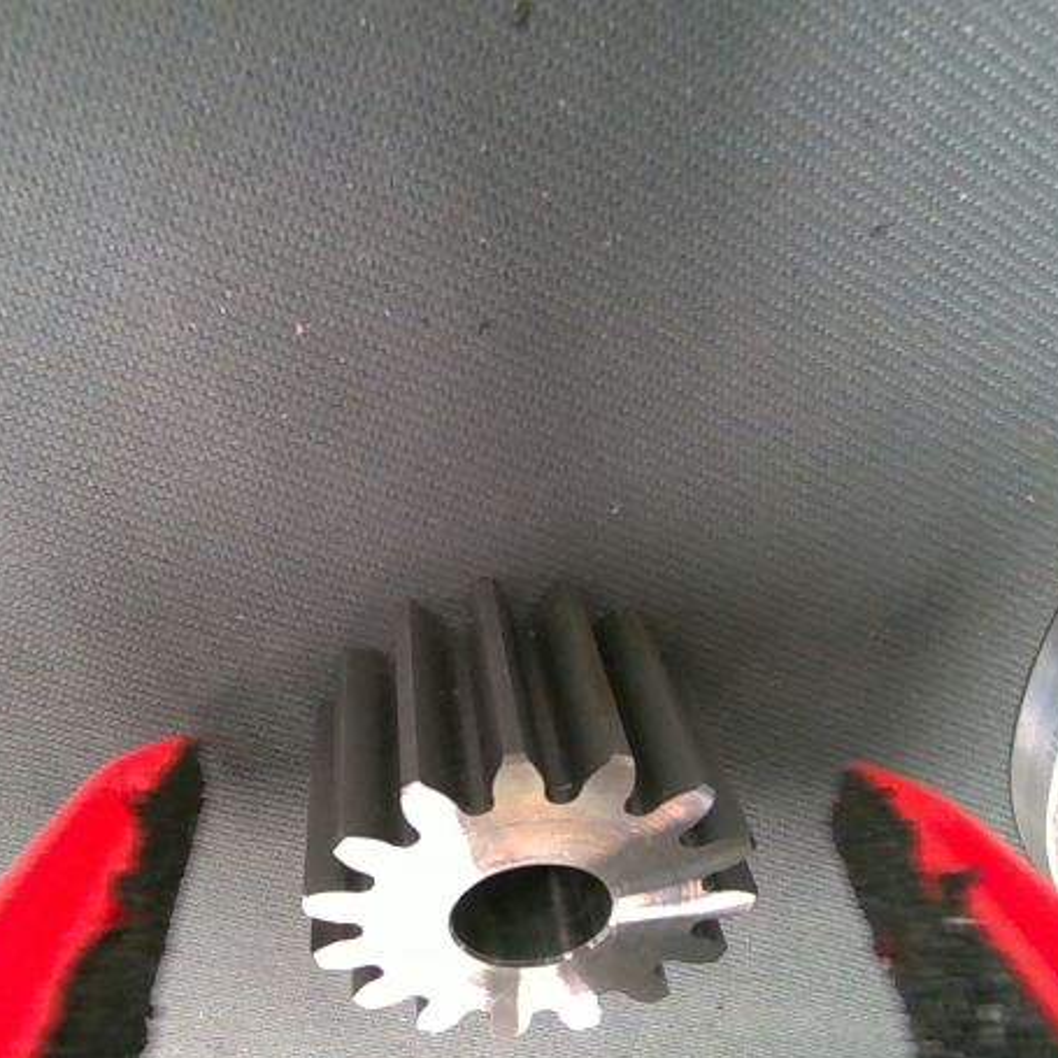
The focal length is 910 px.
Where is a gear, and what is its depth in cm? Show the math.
Location: (573, 859)
Edges: (313, 802), (741, 815)
Size in the image = √((741 − 313)² + (815 − 802)²) = 428 px
True size ≈ 3.9 cm
Distance from the camera = focal length × true size / size in the image = 910 × 3.9 / 428 = 8.3 cm
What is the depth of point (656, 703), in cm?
8.2
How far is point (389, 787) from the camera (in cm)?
7.9
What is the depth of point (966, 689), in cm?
10.2
